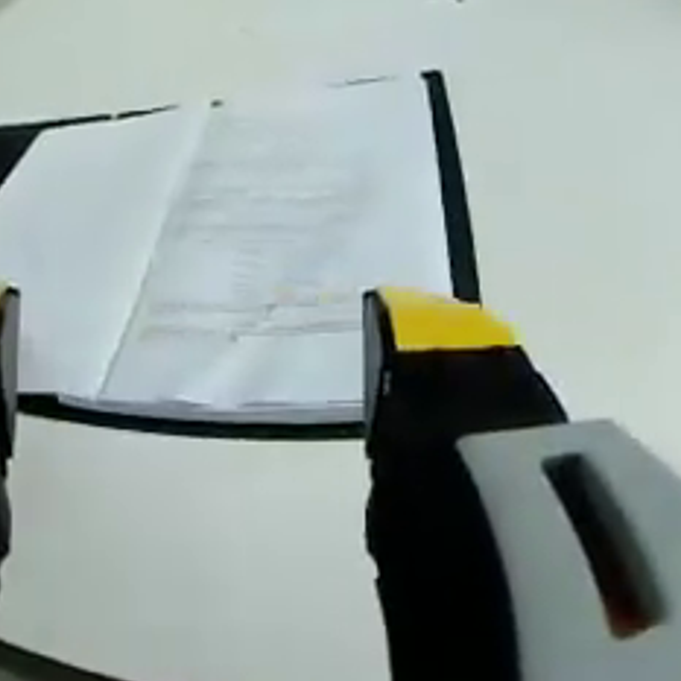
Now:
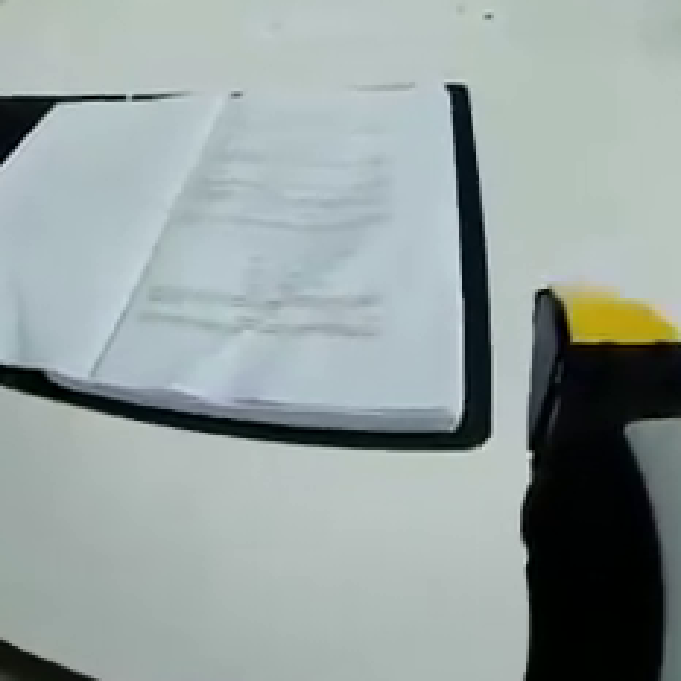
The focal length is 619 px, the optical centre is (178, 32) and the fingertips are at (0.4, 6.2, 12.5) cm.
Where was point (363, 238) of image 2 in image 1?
[353, 233]
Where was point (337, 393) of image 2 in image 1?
[339, 387]
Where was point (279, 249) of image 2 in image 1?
[271, 253]
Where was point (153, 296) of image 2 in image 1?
[153, 311]
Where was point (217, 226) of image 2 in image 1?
[210, 235]
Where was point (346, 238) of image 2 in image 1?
[336, 235]
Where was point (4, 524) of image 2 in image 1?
[31, 545]
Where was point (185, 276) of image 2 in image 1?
[182, 288]
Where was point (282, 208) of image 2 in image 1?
[271, 212]
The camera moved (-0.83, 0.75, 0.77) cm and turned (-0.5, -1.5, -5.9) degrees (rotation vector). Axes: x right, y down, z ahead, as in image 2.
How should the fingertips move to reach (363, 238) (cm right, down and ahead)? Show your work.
Same point in image 1: (353, 233)
Lens distortion: too large to triangulate
Depth ≈ 33.5 cm
Right of the camera ≈ 10.8 cm
Down from the camera ≈ 12.0 cm
From the fingertips = (right, down, depth) - fingertips = (10.8, 12.0, 33.5) - (0.4, 6.2, 12.5) = (10.4, 5.8, 21.0) cm
Would closing now pinch that exact spot? no
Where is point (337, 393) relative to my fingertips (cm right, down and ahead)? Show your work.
Same point in image 1: (339, 387)
Lens distortion: too large to triangulate
Depth ≈ 24.1 cm
Right of the camera ≈ 7.3 cm
Down from the camera ≈ 16.4 cm
From the fingertips = (right, down, depth) - fingertips = (7.3, 16.4, 24.1) - (0.4, 6.2, 12.5) = (6.9, 10.2, 11.6) cm
Would closing now pinch that exact spot? no
